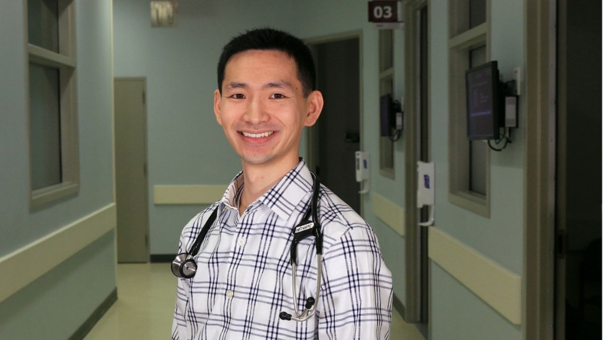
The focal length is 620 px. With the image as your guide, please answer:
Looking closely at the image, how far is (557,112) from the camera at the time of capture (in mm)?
2418

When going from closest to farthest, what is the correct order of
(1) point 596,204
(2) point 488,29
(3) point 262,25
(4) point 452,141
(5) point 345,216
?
(5) point 345,216, (1) point 596,204, (2) point 488,29, (4) point 452,141, (3) point 262,25

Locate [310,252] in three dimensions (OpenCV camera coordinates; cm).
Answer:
(2, 15, 118)

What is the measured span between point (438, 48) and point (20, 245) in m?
2.64

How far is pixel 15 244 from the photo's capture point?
323 centimetres

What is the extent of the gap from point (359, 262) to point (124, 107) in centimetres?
658

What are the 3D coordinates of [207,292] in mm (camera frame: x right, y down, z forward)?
(-194, 252, 1287)

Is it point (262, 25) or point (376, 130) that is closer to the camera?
point (376, 130)

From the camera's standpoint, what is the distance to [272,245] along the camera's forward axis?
124 cm

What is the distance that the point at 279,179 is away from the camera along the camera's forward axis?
1.35 metres

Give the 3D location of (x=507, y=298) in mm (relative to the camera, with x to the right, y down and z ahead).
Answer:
(894, 557, 2713)

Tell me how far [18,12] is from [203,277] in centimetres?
251

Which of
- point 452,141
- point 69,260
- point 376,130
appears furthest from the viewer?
point 376,130

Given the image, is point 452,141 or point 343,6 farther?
point 343,6

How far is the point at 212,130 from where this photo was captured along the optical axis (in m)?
7.39

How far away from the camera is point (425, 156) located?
4692 millimetres

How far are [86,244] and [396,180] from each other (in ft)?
8.08

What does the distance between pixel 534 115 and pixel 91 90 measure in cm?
356

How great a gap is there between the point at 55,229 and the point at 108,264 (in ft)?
5.09

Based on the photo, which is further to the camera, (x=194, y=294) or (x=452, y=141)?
(x=452, y=141)

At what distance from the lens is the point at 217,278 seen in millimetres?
1278

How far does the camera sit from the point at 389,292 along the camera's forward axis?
1.20 metres

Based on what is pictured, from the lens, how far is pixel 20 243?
10.9ft
